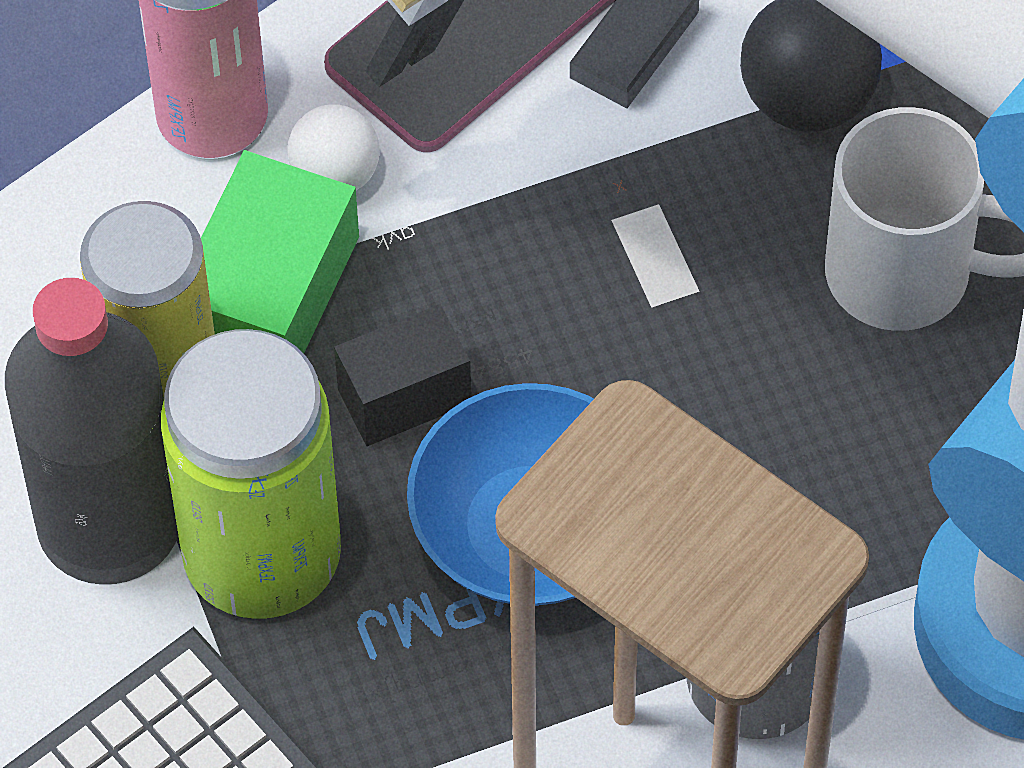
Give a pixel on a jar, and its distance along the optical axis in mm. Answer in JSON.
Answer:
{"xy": [251, 473], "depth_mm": 1873}

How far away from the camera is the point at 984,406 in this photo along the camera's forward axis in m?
1.817

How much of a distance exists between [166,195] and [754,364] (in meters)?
0.287

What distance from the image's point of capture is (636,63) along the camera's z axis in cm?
211.5

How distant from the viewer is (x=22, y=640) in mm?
1991

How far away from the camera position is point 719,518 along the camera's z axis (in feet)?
5.554

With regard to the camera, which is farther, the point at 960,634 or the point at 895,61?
the point at 895,61

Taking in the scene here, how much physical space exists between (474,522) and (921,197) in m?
0.262

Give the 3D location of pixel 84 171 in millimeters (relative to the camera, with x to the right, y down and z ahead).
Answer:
(-200, -100, 2108)

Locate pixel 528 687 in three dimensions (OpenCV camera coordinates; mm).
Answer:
(7, 122, 1810)

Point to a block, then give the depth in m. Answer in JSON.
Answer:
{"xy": [277, 248], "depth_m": 2.035}

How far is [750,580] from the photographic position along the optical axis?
5.512ft

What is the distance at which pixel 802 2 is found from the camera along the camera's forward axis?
2074mm

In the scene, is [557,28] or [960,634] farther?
[557,28]

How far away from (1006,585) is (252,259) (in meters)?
0.379

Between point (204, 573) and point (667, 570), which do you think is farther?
point (204, 573)

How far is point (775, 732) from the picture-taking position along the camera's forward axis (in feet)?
6.409

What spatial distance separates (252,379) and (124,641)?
0.169 metres

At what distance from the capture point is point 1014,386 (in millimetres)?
1787
